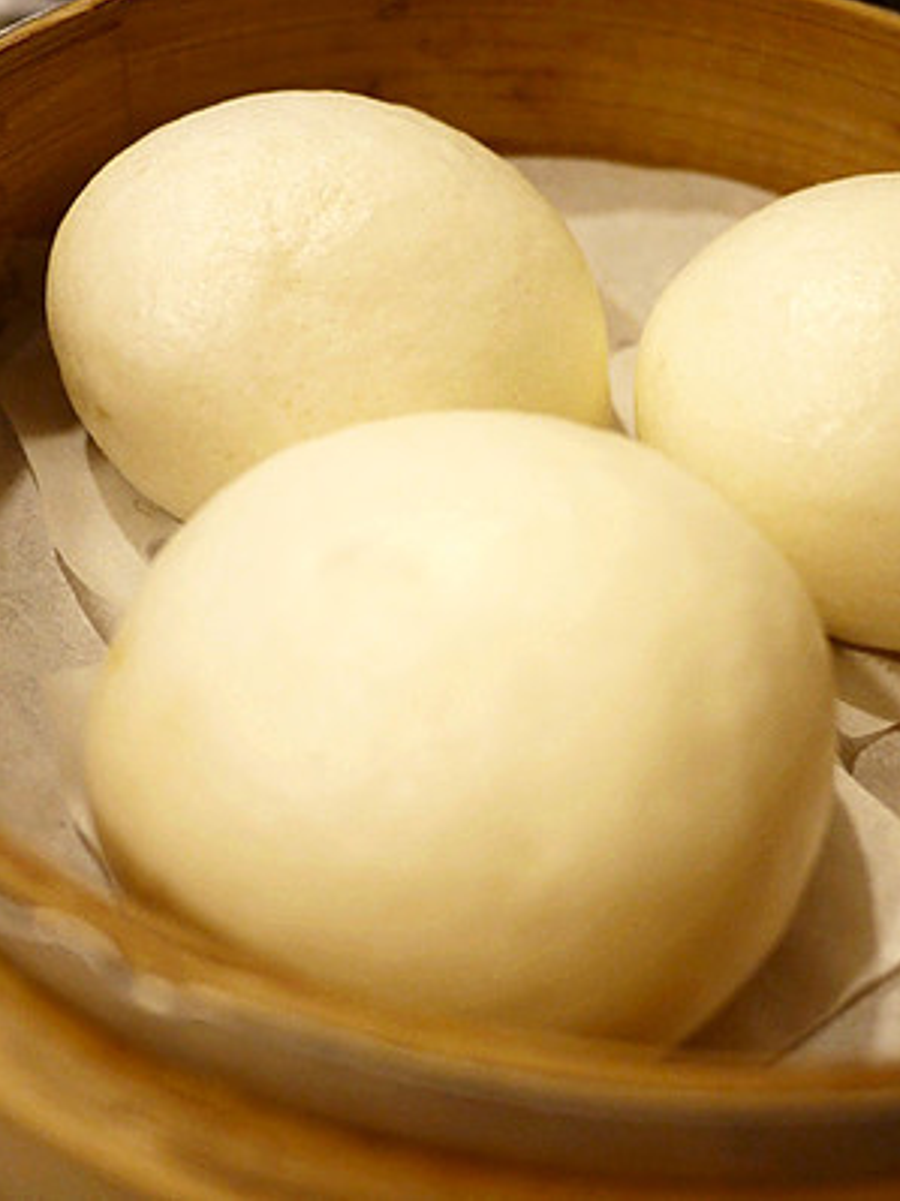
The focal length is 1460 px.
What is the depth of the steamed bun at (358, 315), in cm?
18.0
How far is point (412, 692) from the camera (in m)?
0.114
